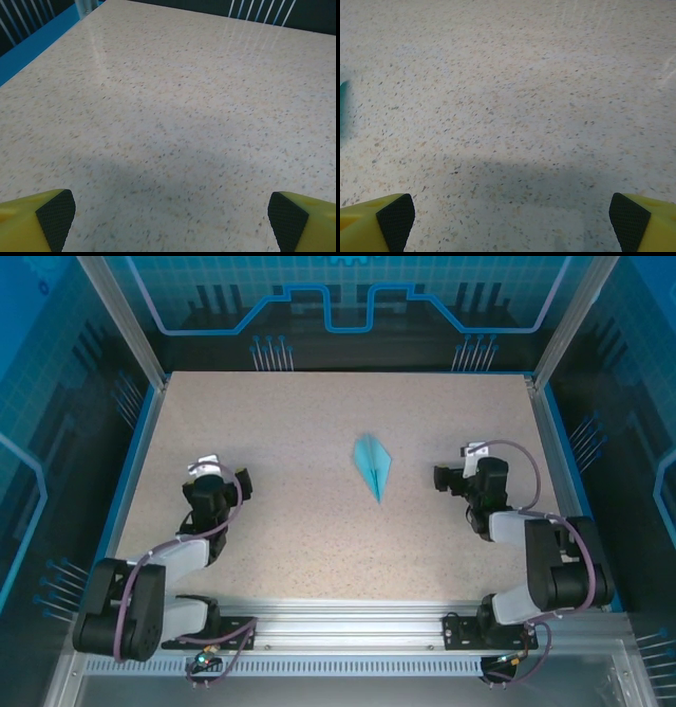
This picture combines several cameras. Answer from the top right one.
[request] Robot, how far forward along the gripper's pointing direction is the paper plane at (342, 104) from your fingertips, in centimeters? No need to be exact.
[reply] About 14cm.
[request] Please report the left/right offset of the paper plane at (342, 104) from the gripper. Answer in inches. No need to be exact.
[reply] 7in to the left.
